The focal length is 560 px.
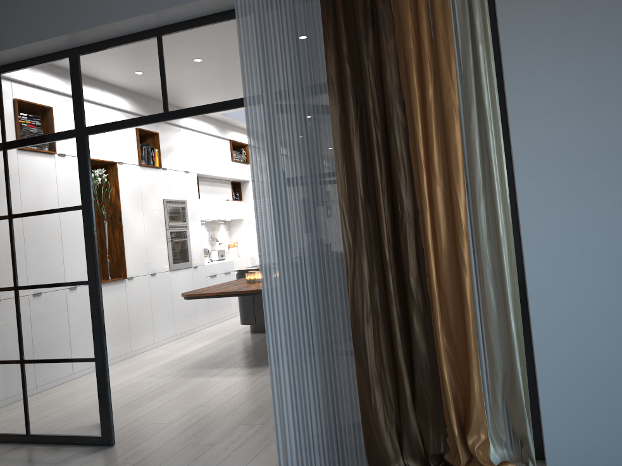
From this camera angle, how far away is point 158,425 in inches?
162

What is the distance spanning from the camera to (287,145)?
304 cm

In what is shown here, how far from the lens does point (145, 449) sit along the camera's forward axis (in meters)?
3.66

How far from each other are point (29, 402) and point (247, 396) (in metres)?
1.61

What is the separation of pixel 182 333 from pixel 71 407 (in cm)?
409

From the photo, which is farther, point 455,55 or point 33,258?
point 33,258

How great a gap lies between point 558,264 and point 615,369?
538 millimetres

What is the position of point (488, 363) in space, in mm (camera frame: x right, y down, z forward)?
(858, 630, 2734)

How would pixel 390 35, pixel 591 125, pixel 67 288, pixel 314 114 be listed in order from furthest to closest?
1. pixel 67 288
2. pixel 314 114
3. pixel 390 35
4. pixel 591 125

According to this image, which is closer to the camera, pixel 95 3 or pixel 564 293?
pixel 564 293

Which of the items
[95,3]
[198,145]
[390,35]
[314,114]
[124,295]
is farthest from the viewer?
[198,145]

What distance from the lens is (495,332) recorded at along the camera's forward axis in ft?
8.83

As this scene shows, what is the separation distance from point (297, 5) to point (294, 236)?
1.26 metres

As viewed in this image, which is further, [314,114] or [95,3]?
[95,3]

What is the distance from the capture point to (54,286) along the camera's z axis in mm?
3909

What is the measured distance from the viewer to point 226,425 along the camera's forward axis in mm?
3970

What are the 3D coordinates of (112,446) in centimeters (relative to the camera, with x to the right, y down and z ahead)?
(-132, 142, 378)

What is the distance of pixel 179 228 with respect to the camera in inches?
319

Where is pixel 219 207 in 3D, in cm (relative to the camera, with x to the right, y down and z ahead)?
(-160, -44, 979)

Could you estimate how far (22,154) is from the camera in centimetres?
397

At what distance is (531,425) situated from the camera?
266cm

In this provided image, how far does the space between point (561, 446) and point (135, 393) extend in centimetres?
369

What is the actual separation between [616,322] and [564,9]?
1.49m
